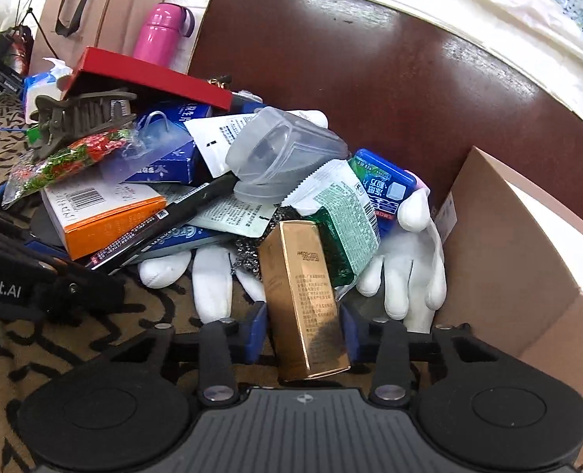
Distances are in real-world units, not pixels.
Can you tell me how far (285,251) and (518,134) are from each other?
12.12 inches

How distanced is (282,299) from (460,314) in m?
0.106

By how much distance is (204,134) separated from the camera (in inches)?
7.10

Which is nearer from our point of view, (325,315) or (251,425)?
(251,425)

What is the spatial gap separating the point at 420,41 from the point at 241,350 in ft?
1.126

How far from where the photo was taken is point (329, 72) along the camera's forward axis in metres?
0.307

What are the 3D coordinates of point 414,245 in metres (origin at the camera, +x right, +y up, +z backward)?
(0.093, -0.006, -0.207)

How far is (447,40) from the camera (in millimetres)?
238

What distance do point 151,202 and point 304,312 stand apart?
10.9 cm

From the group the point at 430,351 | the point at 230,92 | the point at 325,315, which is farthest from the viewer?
the point at 230,92

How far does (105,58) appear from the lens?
0.448ft

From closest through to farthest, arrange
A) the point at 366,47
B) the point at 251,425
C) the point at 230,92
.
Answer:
1. the point at 251,425
2. the point at 230,92
3. the point at 366,47

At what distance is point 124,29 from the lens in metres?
0.316

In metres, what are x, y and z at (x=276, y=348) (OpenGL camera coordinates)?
(-0.008, -0.055, -0.138)

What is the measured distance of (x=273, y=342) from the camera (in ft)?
0.492

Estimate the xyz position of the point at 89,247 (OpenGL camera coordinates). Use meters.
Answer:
(-0.110, -0.006, -0.131)

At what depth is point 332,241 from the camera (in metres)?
0.167

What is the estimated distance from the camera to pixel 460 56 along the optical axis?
24.0 centimetres

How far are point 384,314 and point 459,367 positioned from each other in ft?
0.402

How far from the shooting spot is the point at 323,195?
6.71 inches

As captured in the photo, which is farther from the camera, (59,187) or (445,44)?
(445,44)

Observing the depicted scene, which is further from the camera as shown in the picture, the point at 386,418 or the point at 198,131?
the point at 198,131

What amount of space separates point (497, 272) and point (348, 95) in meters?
0.266
